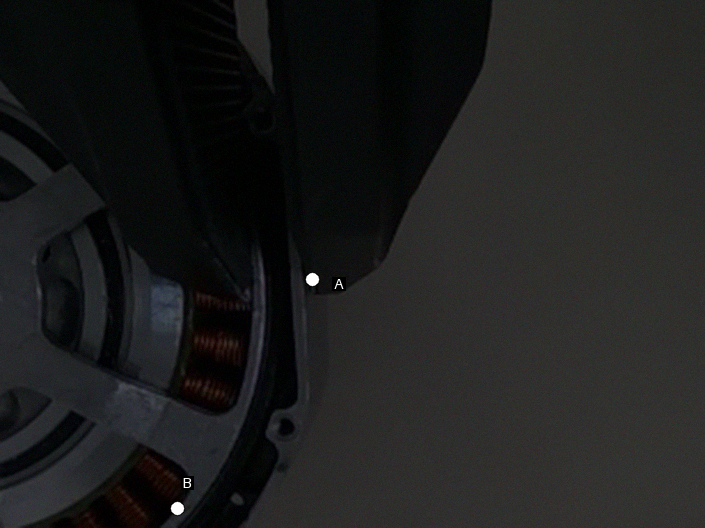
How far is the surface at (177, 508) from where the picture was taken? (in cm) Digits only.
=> 9.5
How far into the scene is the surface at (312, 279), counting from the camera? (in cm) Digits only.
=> 8.6
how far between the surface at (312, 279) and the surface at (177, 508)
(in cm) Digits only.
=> 3.0
